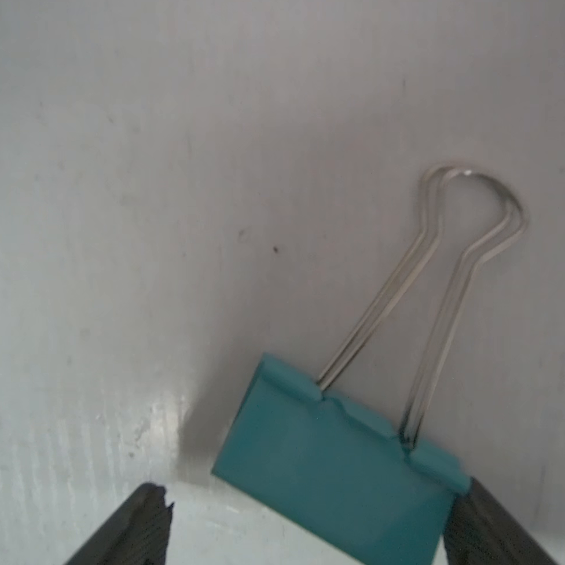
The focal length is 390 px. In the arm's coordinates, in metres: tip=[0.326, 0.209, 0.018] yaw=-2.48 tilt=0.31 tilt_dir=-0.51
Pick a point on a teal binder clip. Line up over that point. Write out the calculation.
Teal binder clip: pixel (350, 475)
Spot straight below the gripper: (285, 492)
Offset right in the picture ≈ 0.015 m
Offset up in the picture ≈ 0.010 m
Picture right, in the arm's axes = (cos(yaw), sin(yaw)) = (cos(-2.48), sin(-2.48)) = (-0.789, -0.614)
Picture up, in the arm's axes = (-sin(yaw), cos(yaw)) = (0.614, -0.789)
Move = offset right * picture right + offset up * picture up = 0.015 * (-0.789, -0.614) + 0.010 * (0.614, -0.789) = (-0.006, -0.017) m
Target = tip + move = (0.326, 0.209) + (-0.006, -0.017) = (0.320, 0.192) m
Length of the move = sqrt((-0.006)^2 + (-0.017)^2) = 0.018 m
Lined up before the move (within 0.02 m)? 0.018 < 0.02, so yes
